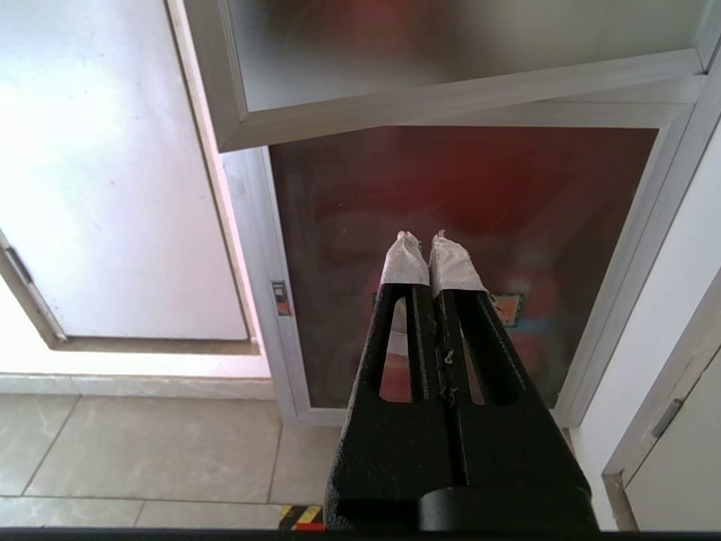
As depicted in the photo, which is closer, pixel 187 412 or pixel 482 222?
pixel 482 222

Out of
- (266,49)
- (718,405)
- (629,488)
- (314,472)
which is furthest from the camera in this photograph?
(314,472)

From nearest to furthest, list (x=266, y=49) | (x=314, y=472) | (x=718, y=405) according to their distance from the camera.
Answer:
(x=266, y=49), (x=718, y=405), (x=314, y=472)

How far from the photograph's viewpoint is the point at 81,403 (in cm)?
137.1

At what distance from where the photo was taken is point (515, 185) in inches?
27.52

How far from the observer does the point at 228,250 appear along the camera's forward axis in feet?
3.58

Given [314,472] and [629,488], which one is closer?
[629,488]

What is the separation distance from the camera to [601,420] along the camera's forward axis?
0.94 metres

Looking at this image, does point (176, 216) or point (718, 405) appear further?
point (176, 216)

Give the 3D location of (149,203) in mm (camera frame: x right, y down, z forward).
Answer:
(-440, -140, 1027)

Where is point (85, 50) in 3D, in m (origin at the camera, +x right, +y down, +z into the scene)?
(-0.471, -0.376, 0.843)

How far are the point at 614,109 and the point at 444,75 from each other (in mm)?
285

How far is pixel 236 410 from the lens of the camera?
1.34 meters

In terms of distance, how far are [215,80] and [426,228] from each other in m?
0.43

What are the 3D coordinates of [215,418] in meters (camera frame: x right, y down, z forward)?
(-0.392, 0.404, 1.328)

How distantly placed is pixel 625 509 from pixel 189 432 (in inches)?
41.06

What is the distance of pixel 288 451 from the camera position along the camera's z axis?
49.17 inches

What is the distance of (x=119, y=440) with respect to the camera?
50.36 inches

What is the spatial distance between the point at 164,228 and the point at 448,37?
2.645 feet

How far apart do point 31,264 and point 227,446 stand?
2.107ft

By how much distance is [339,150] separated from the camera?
27.12 inches

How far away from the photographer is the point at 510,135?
25.65 inches

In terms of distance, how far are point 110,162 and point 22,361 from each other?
723 millimetres
